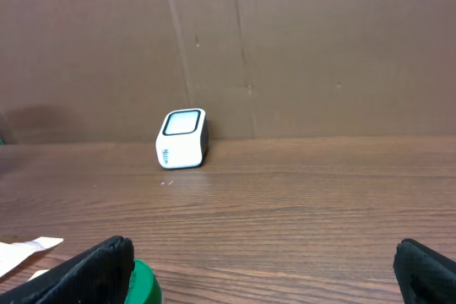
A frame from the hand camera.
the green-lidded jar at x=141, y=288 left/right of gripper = left
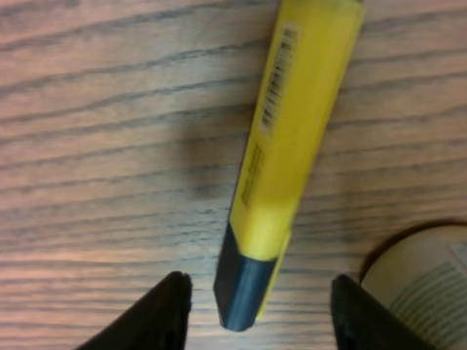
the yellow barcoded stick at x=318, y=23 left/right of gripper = right
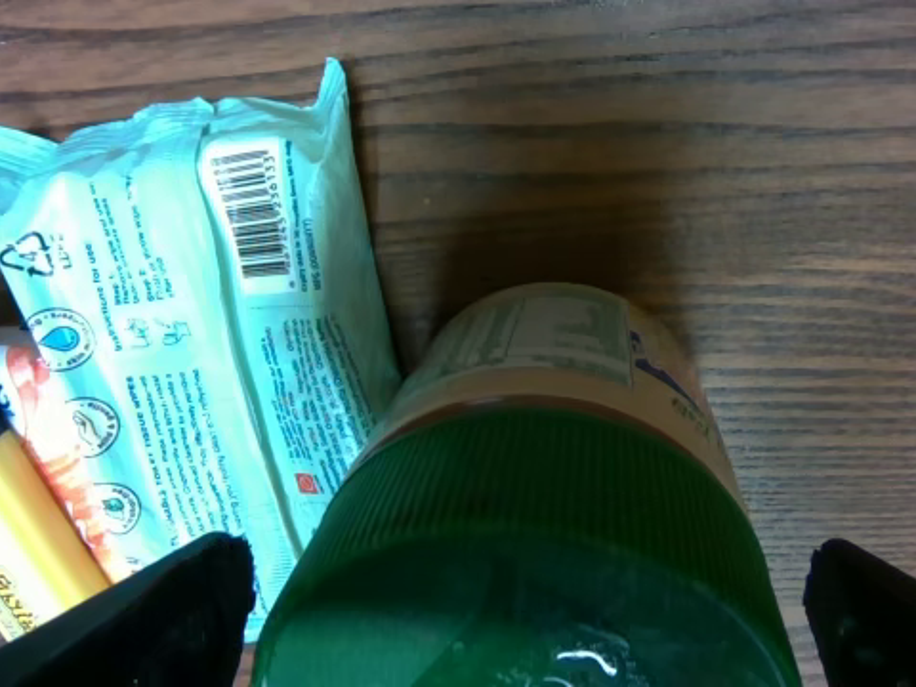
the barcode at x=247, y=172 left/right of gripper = left
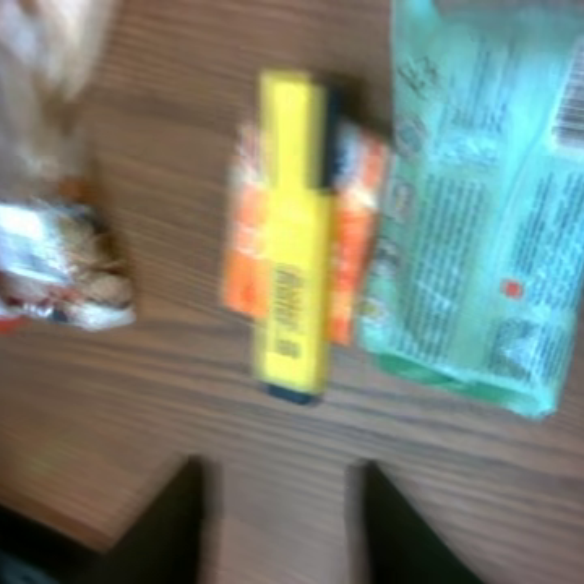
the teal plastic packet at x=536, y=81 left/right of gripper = right
